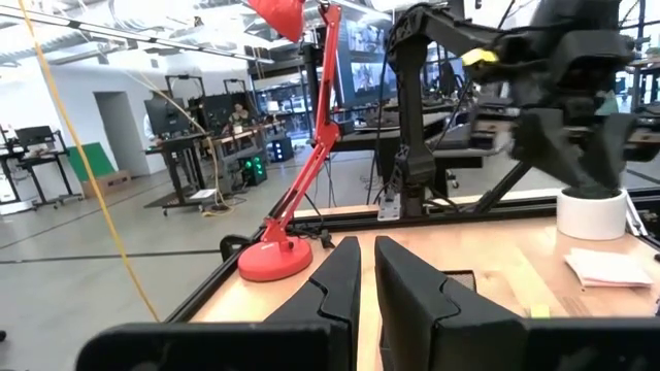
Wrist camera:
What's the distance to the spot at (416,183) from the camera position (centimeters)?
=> 73
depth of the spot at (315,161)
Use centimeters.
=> 64
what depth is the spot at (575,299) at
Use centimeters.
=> 42
